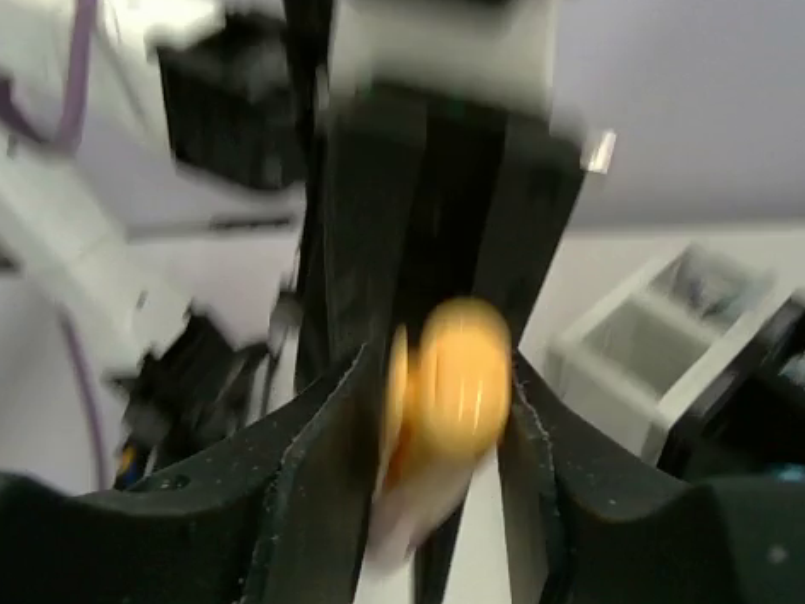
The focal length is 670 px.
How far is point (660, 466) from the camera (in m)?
0.48
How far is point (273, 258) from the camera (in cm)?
75.2
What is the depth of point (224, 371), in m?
0.50
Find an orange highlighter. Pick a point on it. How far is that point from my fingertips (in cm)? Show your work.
Where the fingertips would meet: at (435, 362), depth ≈ 14.9 cm
Orange highlighter: at (447, 396), depth ≈ 9.0 cm
Forward = object depth − fingertip depth = 9.0 − 14.9 = -5.9 cm
Right of the fingertips ≈ 0.4 cm
Down from the fingertips ≈ -0.2 cm
Distance = √(forward² + right² + down²) = √((-5.9)² + 0.4² + (-0.2)²) = 5.9 cm
